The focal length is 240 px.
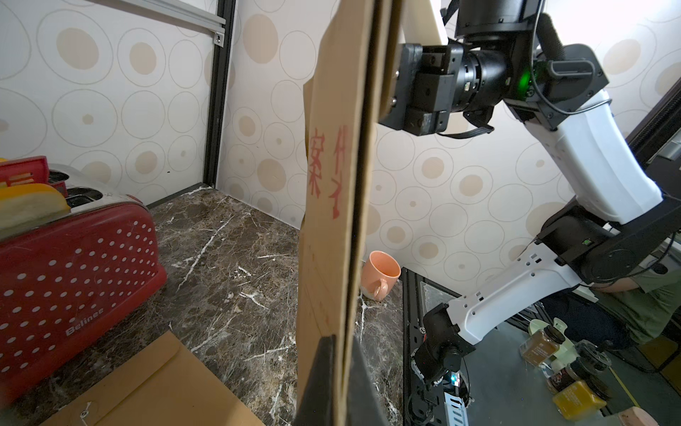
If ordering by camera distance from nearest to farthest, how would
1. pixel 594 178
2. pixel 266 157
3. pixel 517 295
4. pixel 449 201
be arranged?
pixel 594 178 → pixel 517 295 → pixel 449 201 → pixel 266 157

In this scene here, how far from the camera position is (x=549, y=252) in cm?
37.2

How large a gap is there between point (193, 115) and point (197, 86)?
3.02 inches

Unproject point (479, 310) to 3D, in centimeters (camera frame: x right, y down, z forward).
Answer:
(25.3, 16.3, 42.4)

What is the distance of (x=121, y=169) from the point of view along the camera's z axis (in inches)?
21.63

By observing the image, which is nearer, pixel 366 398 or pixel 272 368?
pixel 366 398

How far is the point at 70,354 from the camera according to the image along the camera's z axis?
0.323m

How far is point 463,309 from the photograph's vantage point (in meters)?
0.442

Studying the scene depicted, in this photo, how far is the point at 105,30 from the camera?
1.399 feet

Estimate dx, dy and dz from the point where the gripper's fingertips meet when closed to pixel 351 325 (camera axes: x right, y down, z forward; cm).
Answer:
(0.4, -1.9, -2.3)

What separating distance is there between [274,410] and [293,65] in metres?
0.722

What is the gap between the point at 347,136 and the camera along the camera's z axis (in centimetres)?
6.9

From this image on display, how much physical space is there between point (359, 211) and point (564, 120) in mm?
310

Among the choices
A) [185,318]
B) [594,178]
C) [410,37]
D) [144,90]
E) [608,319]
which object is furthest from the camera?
[608,319]

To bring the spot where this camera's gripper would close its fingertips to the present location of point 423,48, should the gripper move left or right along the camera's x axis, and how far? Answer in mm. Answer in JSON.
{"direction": "right", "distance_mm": 77}

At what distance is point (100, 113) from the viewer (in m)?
0.470

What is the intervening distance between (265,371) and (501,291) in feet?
1.387

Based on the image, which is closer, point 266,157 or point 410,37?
point 410,37

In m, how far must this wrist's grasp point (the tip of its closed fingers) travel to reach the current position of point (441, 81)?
0.200

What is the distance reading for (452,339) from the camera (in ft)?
1.455

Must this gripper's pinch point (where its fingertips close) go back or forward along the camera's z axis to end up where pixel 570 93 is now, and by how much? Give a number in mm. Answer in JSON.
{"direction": "forward", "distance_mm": 139}

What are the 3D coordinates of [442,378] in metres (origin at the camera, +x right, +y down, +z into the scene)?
(0.223, 0.328, 0.505)

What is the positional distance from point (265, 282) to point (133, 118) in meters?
0.454

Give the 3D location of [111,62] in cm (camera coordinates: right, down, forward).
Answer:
(-43.3, -26.9, 45.4)

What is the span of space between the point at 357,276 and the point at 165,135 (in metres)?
0.748

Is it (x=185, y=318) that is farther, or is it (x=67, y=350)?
(x=185, y=318)

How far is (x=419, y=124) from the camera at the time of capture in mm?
215
